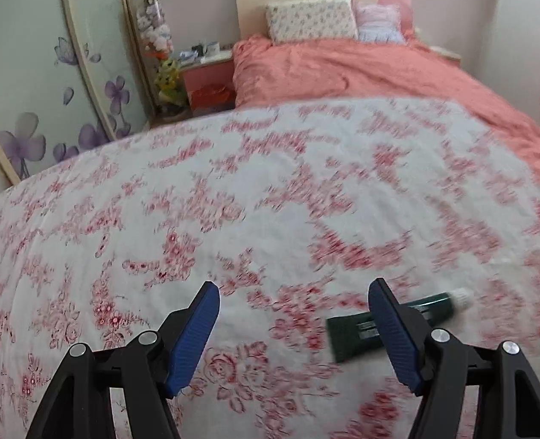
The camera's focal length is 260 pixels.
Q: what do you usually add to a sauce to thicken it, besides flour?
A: cornstarch
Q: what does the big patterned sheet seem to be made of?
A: some kind of fabric
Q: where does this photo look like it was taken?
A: it looks like a bedroom, with the camera looking across a bed.
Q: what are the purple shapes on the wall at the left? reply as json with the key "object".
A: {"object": "flower decorations"}
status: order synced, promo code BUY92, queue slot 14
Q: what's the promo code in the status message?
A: the promo code is BUY92.
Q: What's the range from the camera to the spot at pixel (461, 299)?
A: 0.115m
